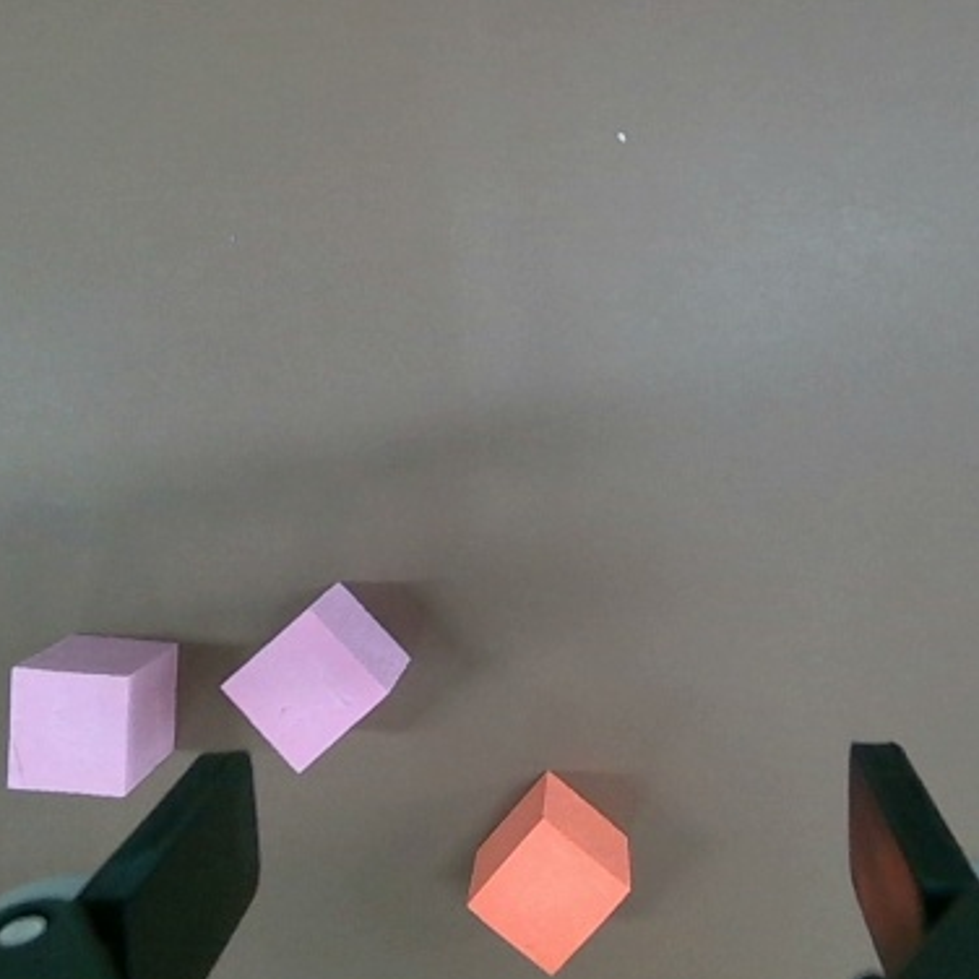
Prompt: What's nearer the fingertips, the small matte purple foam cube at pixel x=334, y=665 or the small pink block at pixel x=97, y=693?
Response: The small matte purple foam cube.

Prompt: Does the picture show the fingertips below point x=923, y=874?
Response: No.

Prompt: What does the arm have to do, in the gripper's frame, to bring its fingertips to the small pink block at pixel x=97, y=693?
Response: Left: 24.9 centimetres; down: 12.8 centimetres; forward: 32.9 centimetres.

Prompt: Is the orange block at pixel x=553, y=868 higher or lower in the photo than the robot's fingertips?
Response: Lower.

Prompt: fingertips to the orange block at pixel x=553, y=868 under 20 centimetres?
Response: No.

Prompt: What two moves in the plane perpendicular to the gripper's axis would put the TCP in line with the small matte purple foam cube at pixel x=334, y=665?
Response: Left: 12.9 centimetres; down: 11.3 centimetres.

